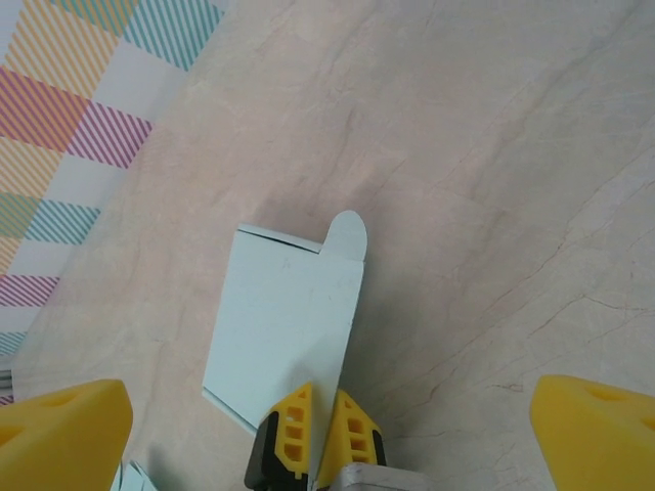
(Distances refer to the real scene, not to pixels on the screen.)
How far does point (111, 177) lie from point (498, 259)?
1.804 feet

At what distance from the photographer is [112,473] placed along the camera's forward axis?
86 mm

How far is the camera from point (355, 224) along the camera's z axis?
0.27 m

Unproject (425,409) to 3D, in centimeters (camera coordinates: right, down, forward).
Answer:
(6.8, 10.9, 26.7)

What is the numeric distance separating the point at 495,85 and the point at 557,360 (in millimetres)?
174

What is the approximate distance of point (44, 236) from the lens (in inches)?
24.25

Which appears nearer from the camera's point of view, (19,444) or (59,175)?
(19,444)

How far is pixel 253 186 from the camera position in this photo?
0.40 m

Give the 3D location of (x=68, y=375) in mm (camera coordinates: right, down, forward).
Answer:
(-405, 205, 632)

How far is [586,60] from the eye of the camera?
229 millimetres

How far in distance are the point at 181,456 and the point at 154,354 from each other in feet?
0.40

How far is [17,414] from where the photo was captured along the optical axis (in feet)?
0.24

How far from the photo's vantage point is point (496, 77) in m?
0.26

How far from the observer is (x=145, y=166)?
1.782 feet

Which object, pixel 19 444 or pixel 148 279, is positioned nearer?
pixel 19 444

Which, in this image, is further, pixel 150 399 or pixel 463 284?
pixel 150 399

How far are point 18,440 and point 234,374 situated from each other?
27.3cm
